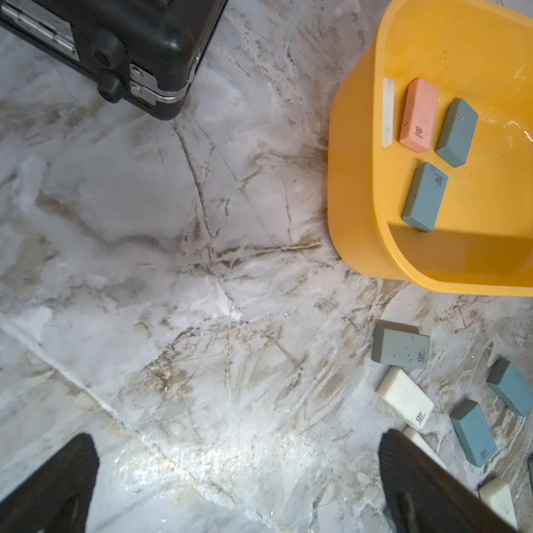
On the wrist cam picture, the black case at pixel (134, 45) is away from where the fingers aim, vertically, by 113 mm up.
With respect to the gripper tips, the lateral displacement of the white eraser at pixel (398, 389) is 119 mm to the right.
The axial distance from the jaws to the white eraser at pixel (398, 389) is 100 mm.
In the gripper's forward direction, the gap from the tips to the black case at pixel (134, 45) measures 99 mm.
To center on the black case at pixel (134, 45), the arm must translate left.
